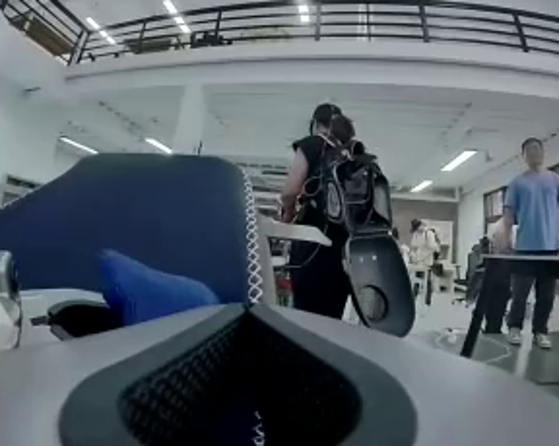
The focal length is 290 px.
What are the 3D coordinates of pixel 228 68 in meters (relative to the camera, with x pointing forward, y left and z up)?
(3.004, 0.579, 1.758)

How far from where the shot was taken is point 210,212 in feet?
0.931

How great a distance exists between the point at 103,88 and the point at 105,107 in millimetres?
1561

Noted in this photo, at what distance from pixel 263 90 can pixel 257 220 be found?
322.9 centimetres

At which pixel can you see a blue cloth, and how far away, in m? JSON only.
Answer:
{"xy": [150, 284], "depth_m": 0.165}

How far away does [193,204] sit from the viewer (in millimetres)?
293

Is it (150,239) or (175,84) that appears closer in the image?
(150,239)

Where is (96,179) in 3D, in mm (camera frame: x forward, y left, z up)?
(341, 242, 51)

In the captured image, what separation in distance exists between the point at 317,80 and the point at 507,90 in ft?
6.709

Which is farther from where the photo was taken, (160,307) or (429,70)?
(429,70)

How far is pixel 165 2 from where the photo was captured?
16.889 ft

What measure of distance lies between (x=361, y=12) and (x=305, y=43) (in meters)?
0.974

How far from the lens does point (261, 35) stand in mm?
3227

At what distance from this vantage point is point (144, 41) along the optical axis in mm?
3608

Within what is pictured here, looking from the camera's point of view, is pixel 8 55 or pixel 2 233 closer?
pixel 2 233

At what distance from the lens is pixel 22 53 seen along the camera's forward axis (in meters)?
2.788

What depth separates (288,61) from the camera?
2878 millimetres

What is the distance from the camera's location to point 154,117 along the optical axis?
4894 mm
